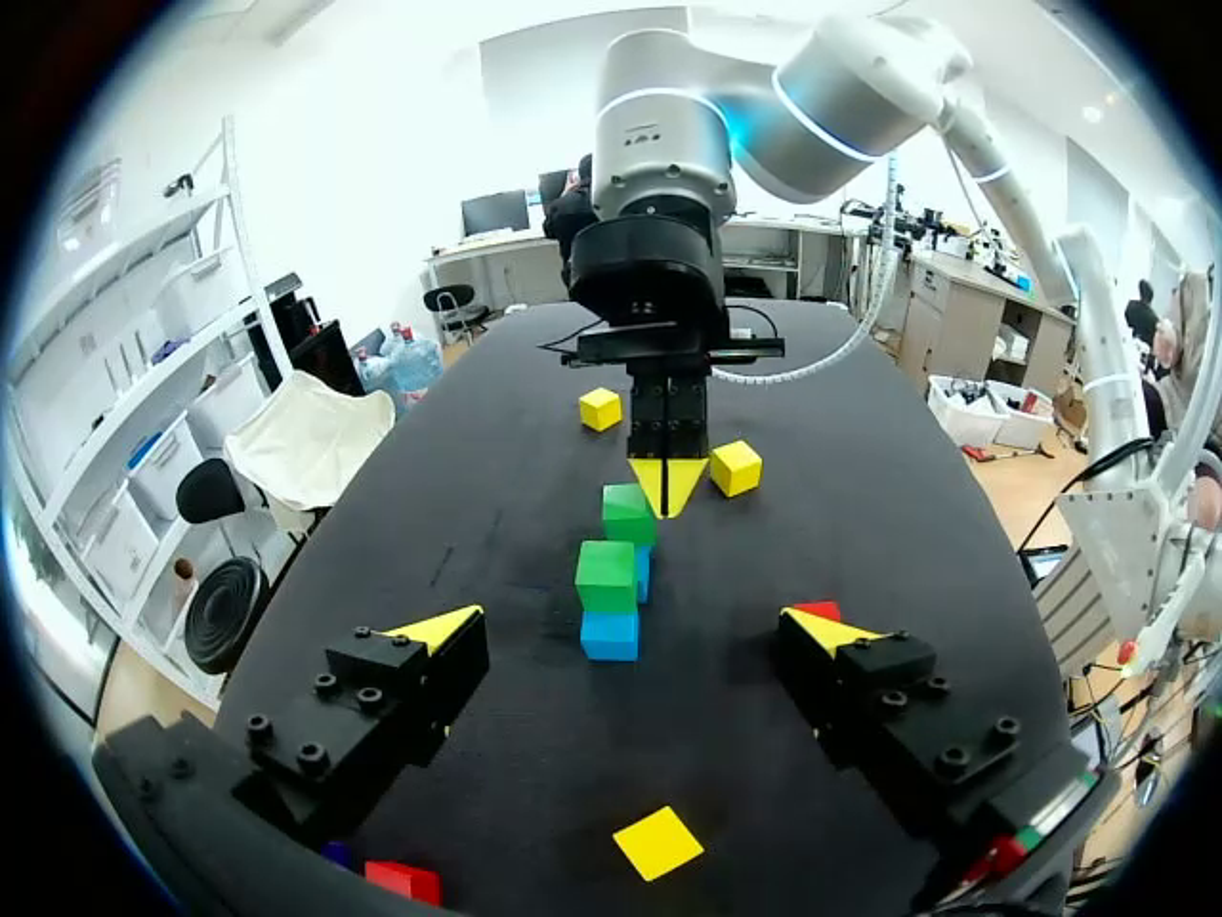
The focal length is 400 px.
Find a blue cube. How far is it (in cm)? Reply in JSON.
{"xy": [608, 635], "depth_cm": 21.0}
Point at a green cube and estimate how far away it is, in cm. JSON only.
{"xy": [608, 562], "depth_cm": 21.6}
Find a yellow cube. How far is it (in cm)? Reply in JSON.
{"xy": [736, 463], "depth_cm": 31.1}
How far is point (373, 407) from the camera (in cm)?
117.7
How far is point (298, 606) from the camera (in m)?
0.25
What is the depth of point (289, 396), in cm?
103.5
